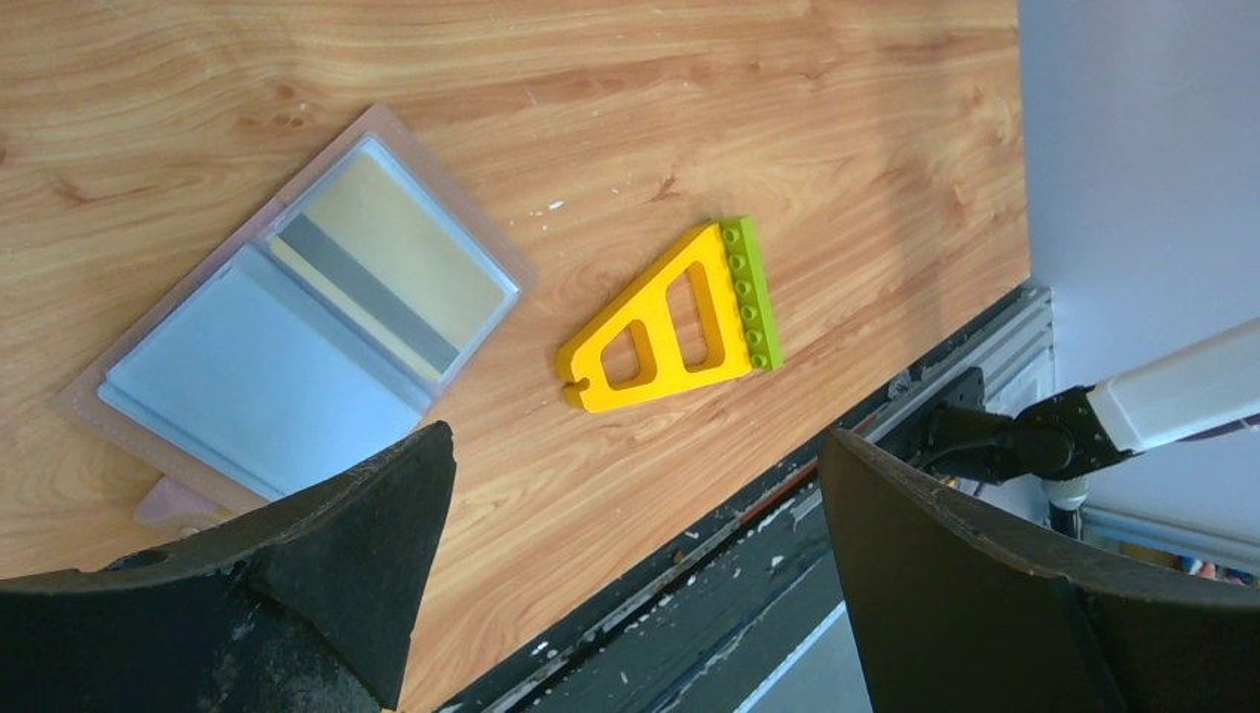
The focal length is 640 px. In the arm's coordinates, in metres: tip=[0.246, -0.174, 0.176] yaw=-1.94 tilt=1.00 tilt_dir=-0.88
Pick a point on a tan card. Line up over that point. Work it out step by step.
Tan card: at (394, 268)
Spot straight below the gripper: (408, 380)
Error right in the picture ≈ -0.005 m
Error up in the picture ≈ 0.047 m
Picture right, in the arm's axes = (cos(yaw), sin(yaw)) = (cos(-1.94), sin(-1.94)) = (-0.361, -0.933)
Picture up, in the arm's axes = (-sin(yaw), cos(yaw)) = (0.933, -0.361)
Move = error right × picture right + error up × picture up = -0.005 × (-0.361, -0.933) + 0.047 × (0.933, -0.361) = (0.046, -0.012) m
Goal = tip + move = (0.246, -0.174) + (0.046, -0.012) = (0.292, -0.186) m
Distance to move = √(0.046² + (-0.012)²) = 0.048 m
Lined up already (within 0.02 m)? 0.048 ≥ 0.02, so no
